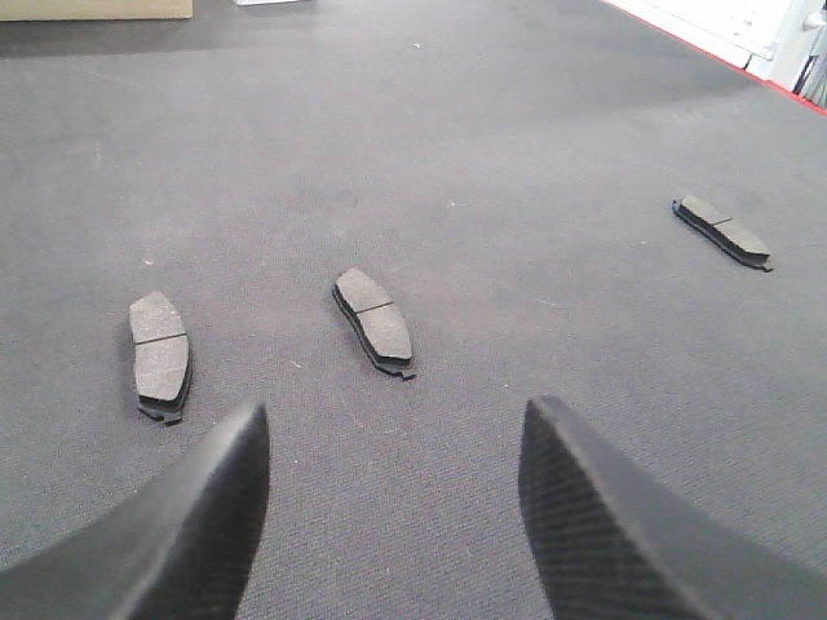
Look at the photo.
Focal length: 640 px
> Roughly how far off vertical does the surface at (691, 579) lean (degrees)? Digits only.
63
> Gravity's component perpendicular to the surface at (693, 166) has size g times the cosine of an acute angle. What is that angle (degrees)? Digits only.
0
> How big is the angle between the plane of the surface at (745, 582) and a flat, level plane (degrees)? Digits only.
25
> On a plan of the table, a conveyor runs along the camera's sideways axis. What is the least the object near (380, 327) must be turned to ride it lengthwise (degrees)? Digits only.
63
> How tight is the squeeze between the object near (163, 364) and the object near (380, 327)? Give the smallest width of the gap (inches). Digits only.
4.3
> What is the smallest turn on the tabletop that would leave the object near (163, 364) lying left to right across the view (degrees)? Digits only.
68
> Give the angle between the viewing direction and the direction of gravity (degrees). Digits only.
48
